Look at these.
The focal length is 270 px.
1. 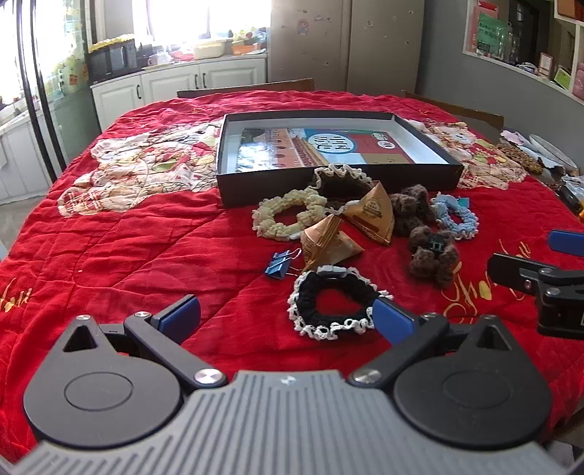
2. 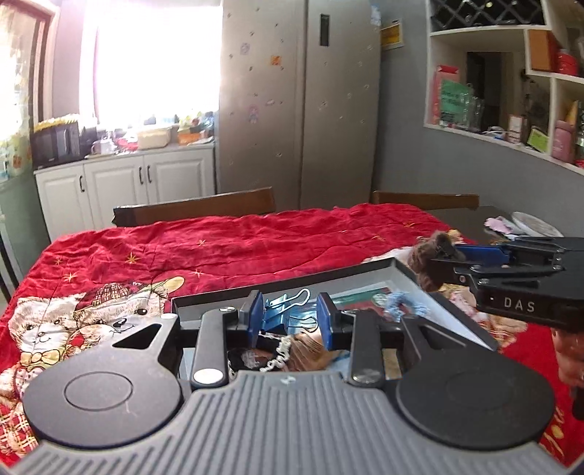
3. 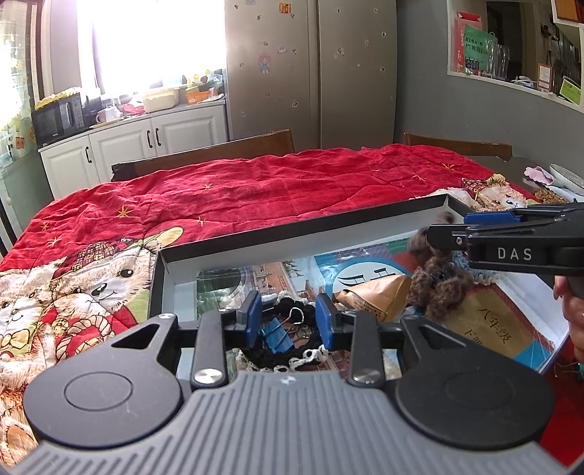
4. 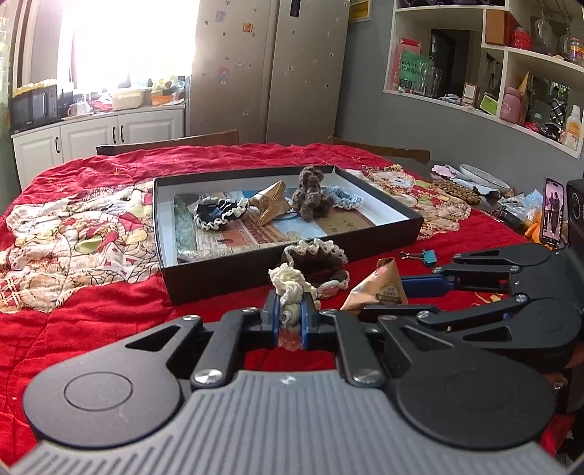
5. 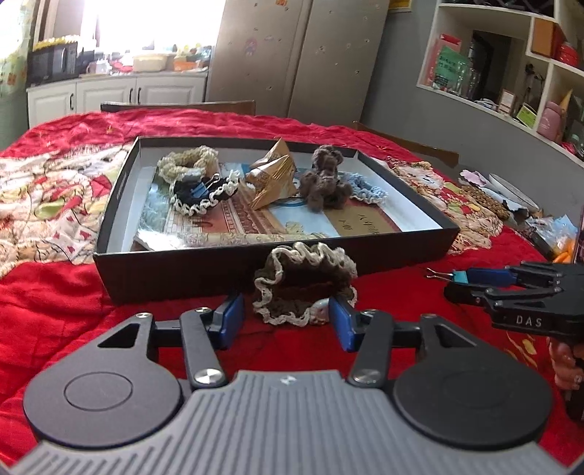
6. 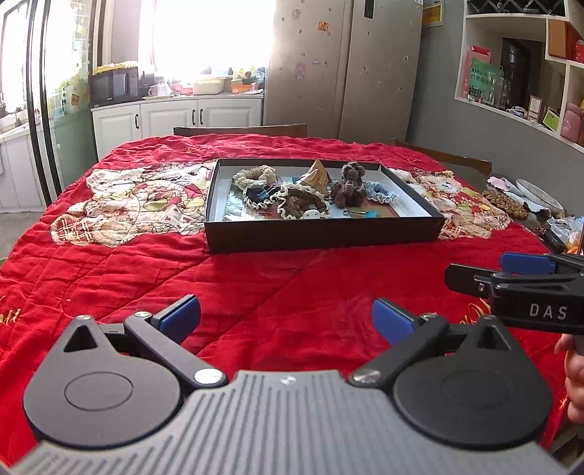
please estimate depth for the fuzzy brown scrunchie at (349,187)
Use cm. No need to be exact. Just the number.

39

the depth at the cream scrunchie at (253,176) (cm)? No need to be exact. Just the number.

46

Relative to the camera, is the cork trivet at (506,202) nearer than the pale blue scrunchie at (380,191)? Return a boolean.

false

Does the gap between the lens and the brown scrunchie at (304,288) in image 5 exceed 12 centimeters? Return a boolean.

true

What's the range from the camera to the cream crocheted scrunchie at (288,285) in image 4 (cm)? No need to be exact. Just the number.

15

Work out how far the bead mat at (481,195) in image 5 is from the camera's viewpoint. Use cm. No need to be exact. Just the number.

57

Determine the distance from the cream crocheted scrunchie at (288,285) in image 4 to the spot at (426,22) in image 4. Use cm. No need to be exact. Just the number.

171

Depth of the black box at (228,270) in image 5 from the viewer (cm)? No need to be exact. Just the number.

16

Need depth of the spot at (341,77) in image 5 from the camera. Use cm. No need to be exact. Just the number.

135

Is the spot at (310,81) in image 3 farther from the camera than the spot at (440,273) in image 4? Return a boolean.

true

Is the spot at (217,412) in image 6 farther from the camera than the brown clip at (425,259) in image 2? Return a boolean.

false

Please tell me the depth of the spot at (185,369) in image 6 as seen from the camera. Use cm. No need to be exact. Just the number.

6

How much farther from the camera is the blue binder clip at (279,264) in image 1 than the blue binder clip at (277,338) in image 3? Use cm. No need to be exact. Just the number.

6

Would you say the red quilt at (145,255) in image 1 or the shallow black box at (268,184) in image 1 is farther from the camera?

shallow black box

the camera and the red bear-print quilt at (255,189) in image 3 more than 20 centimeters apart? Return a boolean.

true

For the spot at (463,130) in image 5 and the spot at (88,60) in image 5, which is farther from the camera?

spot at (88,60) in image 5

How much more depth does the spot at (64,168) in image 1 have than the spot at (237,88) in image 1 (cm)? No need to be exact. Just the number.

53

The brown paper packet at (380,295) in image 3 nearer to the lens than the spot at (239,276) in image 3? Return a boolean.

true

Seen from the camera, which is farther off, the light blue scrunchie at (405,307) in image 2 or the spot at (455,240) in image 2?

spot at (455,240) in image 2

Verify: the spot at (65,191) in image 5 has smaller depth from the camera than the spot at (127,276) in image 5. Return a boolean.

false

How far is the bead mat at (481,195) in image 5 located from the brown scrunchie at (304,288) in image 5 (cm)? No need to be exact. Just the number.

64

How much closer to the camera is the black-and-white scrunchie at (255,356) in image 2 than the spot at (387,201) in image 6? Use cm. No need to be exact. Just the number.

17

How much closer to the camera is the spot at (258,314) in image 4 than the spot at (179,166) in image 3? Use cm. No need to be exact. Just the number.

51

